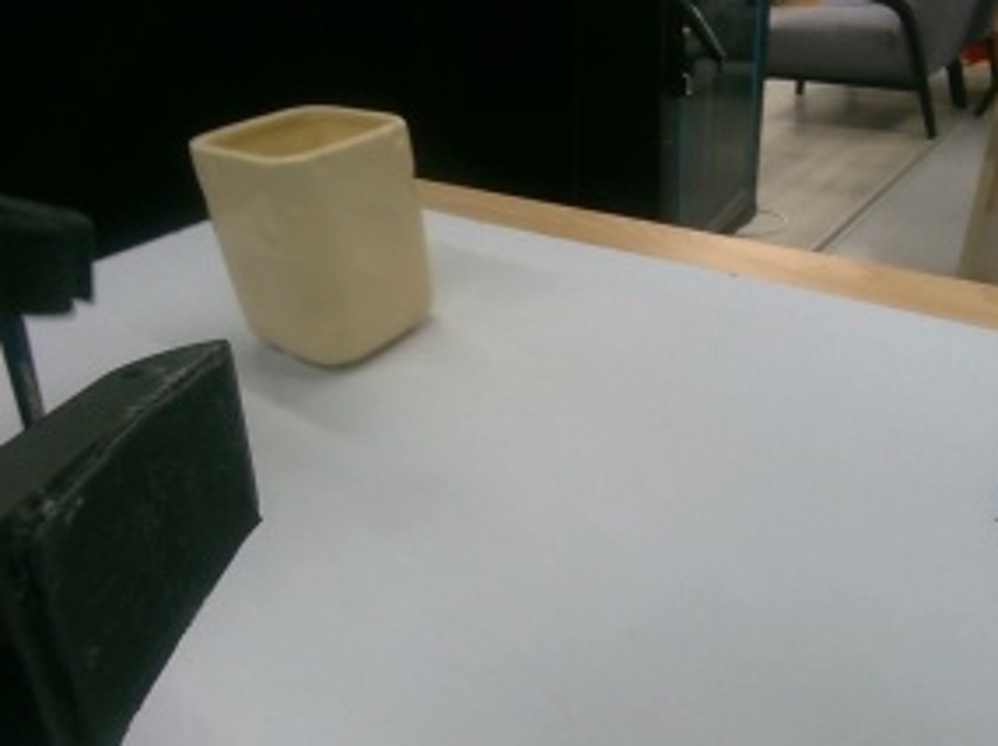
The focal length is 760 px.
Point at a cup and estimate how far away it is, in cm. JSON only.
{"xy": [313, 229], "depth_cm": 34.8}
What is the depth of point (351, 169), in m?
0.349
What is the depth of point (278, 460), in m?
0.332
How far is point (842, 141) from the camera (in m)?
3.128
